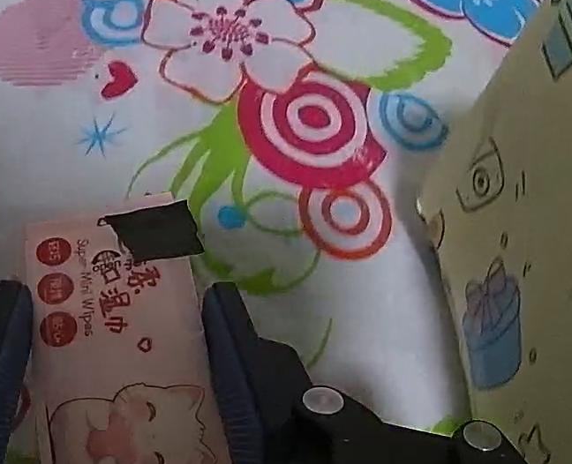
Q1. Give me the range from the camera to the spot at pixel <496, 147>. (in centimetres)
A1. about 11 centimetres

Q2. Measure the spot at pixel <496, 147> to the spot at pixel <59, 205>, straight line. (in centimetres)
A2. about 13 centimetres

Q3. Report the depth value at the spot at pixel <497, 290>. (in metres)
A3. about 0.12 metres

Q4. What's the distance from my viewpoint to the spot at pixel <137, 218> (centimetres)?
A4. about 13 centimetres

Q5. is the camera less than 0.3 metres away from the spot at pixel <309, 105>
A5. yes

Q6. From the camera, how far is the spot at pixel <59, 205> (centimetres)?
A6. about 16 centimetres

